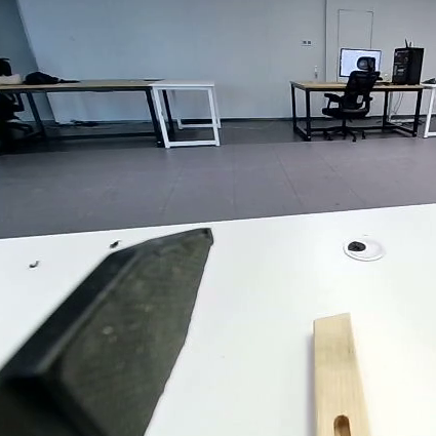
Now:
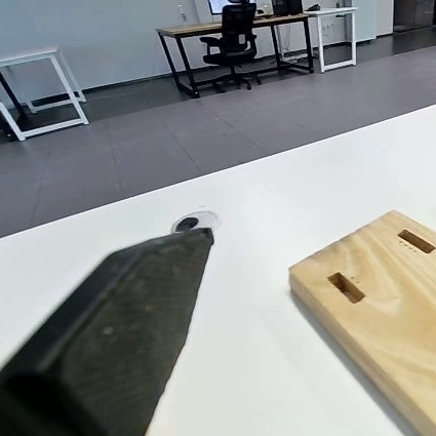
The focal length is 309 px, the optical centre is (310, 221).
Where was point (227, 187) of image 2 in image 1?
[382, 223]
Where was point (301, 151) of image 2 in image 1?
out of view
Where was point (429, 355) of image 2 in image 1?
out of view
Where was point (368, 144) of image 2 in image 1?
out of view
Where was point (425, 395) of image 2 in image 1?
out of view
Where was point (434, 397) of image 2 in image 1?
out of view
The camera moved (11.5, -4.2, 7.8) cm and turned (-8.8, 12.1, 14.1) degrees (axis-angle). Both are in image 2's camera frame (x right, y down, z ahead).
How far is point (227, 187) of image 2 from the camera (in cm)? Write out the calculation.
Same point in image 1: (382, 223)
Lens distortion: small
Without the rotation = (382, 223) rotated by (8.8, -12.1, -14.1) degrees = (309, 167)
Disparity in x = 309 - 227 = 82 px
Pixels from centre = 309 - 310 = -1 px
Depth = (focal length * move right - pixels from centre * move ahead) / disparity = (309 * 11.5 - (-1) * 7.8) / 82 = (3553.5 - (-7.8)) / 82 = 3561.3 / 82 = 43.4 cm
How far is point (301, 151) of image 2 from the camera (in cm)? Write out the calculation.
Same point in image 1: out of view, so can't triangulate
Estimated depth ~ 50.8 cm
